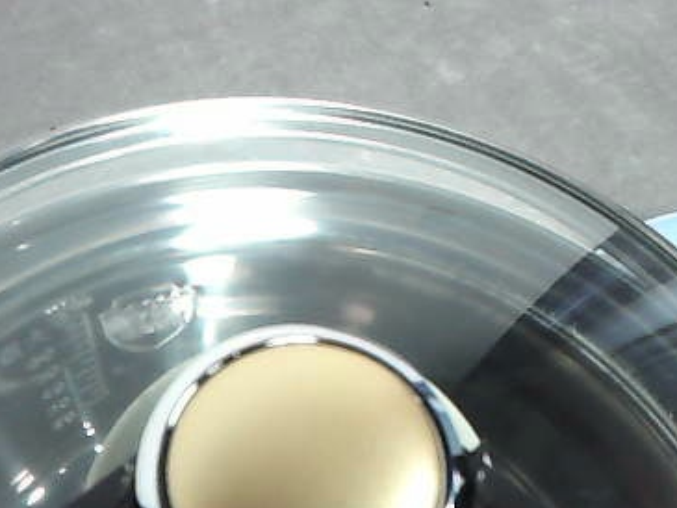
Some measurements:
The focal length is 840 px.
Operator: what depth is pixel (548, 431) at
Use inches.
Robot: 7.3
Operator: what depth is pixel (490, 392) at
Use inches.
Robot: 7.5
Operator: what depth is pixel (607, 273) at
Use inches.
Robot: 7.6
